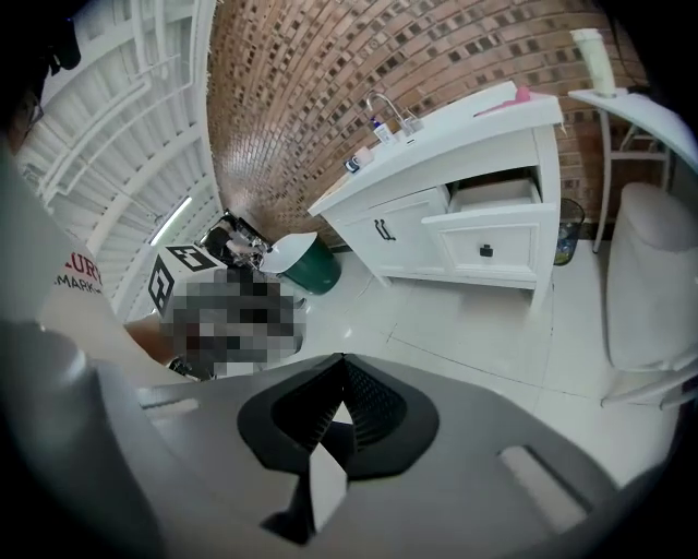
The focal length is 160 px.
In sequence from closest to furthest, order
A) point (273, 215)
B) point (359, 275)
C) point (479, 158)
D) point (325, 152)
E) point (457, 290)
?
point (479, 158)
point (457, 290)
point (325, 152)
point (359, 275)
point (273, 215)

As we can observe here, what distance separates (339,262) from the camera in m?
2.067

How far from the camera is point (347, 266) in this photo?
186.2 centimetres

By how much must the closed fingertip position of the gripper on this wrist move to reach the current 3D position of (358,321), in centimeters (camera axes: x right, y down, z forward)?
(8.7, 28.0, 110.1)

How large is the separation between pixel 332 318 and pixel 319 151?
1.414 meters

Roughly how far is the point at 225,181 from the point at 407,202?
13.429ft

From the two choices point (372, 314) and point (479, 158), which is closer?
point (479, 158)

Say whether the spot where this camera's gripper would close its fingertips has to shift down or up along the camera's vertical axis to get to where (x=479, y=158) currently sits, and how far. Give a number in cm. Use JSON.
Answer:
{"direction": "up", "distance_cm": 35.8}

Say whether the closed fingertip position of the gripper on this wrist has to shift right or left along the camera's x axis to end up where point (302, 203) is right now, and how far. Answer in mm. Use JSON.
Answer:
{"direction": "left", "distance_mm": 543}

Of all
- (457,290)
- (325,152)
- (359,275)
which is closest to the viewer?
(457,290)

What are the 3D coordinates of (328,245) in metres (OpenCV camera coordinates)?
(-0.277, -0.472, 2.389)

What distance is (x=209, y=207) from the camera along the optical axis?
5.140 m

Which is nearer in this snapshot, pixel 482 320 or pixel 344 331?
pixel 482 320

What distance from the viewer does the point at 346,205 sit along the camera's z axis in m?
0.772

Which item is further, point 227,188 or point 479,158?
point 227,188

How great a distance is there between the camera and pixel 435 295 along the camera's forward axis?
0.901 metres

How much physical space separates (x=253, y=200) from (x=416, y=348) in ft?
11.159

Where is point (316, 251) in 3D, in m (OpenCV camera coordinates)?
(-0.307, -0.255, 1.617)

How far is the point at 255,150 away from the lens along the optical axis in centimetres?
147.9

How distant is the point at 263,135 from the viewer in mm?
1239

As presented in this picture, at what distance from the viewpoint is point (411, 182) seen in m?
0.486

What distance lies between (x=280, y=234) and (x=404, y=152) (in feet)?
11.106

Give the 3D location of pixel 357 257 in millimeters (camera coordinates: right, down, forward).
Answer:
(108, -227, 1847)

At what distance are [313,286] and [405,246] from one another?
4.047 ft

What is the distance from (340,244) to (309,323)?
1.091m

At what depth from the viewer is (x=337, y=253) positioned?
2296mm

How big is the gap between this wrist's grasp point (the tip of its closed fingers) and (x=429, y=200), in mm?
580
